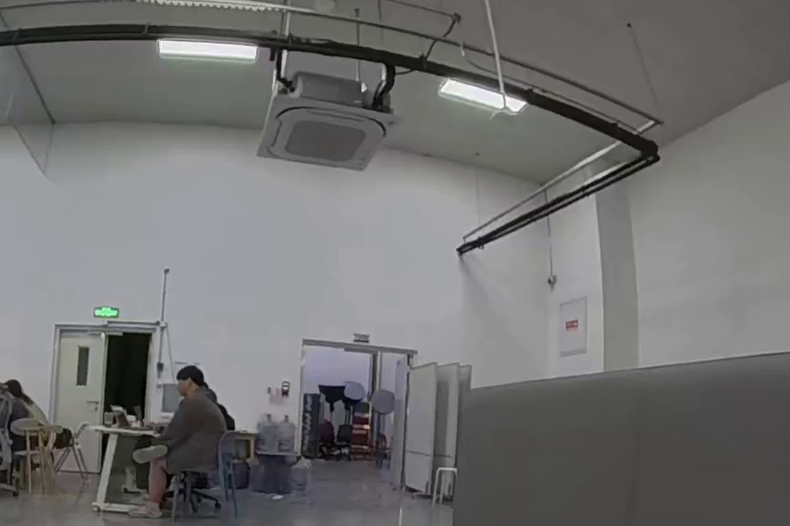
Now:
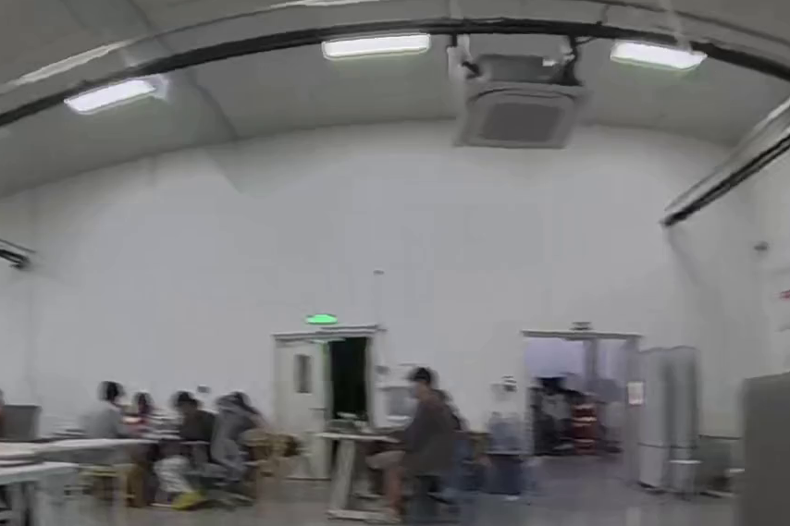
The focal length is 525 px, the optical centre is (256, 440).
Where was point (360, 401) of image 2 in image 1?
[138, 397]
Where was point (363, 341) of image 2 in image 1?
[145, 337]
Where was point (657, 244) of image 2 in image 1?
[451, 269]
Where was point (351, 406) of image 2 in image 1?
[125, 400]
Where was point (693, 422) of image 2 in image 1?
[458, 434]
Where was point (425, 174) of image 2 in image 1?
[228, 180]
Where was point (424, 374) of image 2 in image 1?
[192, 373]
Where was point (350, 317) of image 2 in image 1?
[133, 312]
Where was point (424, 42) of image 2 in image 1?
[251, 52]
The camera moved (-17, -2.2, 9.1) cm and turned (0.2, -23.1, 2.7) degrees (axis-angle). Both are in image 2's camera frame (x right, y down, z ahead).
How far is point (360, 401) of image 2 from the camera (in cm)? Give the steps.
Same point in image 1: (138, 397)
Lens distortion: small
Corrected for the turn = (138, 397) rotated by (-0.2, 23.1, -2.7) degrees = (351, 400)
Shift in x = 351 - 360 = -9 px, too small to triangulate
Estimated depth ~ 710.5 cm
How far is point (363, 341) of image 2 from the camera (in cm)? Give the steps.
Same point in image 1: (145, 337)
Lens distortion: small
Corrected for the turn = (145, 337) rotated by (-0.2, 23.1, -2.7) degrees = (355, 340)
Shift in x = 355 - 363 = -8 px, too small to triangulate
Estimated depth ~ 704.9 cm
